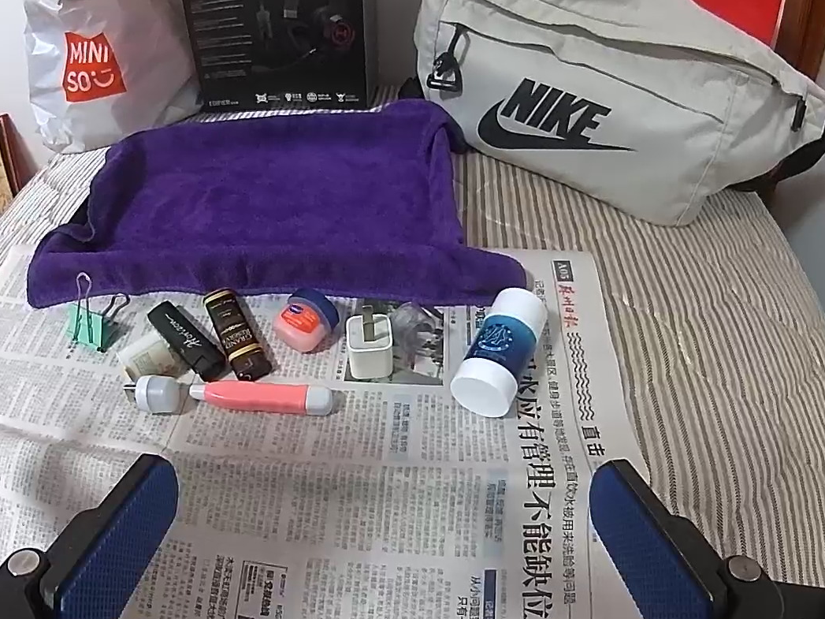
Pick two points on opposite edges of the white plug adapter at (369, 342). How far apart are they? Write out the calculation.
Real size ≈ 4.1 cm
Edge pixels: (369, 312), (369, 380)
Size in pixels = 380 - 312 = 68 px
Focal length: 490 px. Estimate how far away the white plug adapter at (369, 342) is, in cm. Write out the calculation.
Depth = focal length × real size / size in pixels = 490 × 4.1 / 68 = 29.5 cm
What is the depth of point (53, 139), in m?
0.50
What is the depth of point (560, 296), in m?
0.33
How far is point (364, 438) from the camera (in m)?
0.27
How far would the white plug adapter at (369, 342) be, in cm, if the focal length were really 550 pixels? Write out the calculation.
Depth = focal length × real size / size in pixels = 550 × 4.1 / 68 = 33.2 cm
